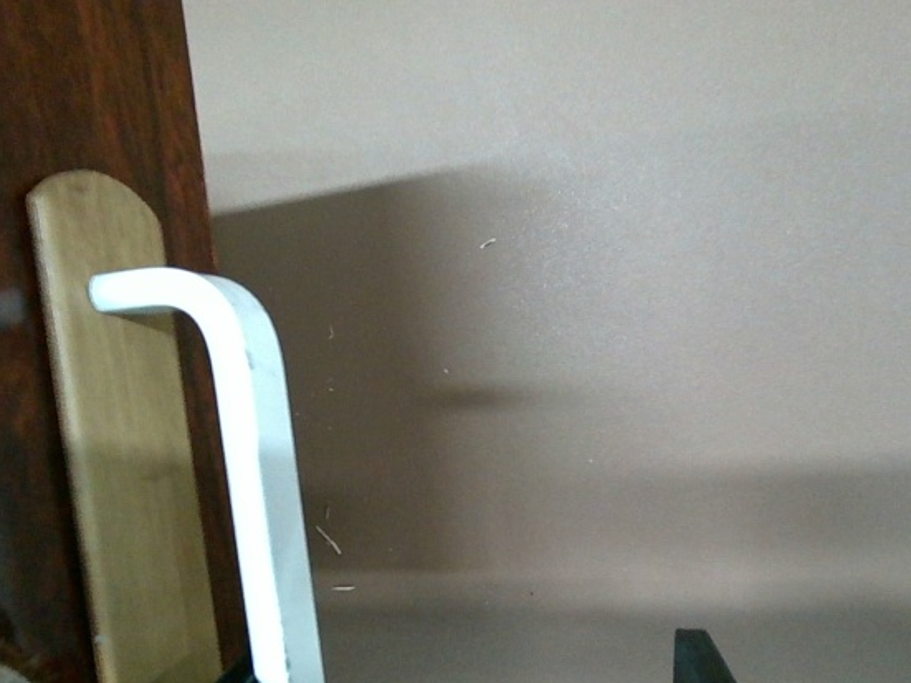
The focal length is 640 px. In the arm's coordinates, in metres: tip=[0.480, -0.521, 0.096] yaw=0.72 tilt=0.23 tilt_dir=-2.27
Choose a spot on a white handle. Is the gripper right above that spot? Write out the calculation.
White handle: pixel (260, 498)
Where the gripper would land: (561, 523)
Offset right in the image ≈ -0.029 m
Offset up in the image ≈ 0.051 m
Image right, in the arm's axes = (cos(yaw), sin(yaw)) = (cos(0.72), sin(0.72)) = (0.752, 0.659)
Image up, in the arm's axes = (-sin(yaw), cos(yaw)) = (-0.659, 0.752)
Move = offset right × image right + offset up × image up = -0.029 × (0.752, 0.659) + 0.051 × (-0.659, 0.752) = (-0.055, 0.019) m
Goal = tip + move = (0.480, -0.521) + (-0.055, 0.019) = (0.425, -0.502) m
Length of the move = √((-0.055)² + 0.019²) = 0.058 m
Lined up (within 0.02 m)? 0.058 ≥ 0.02, so no
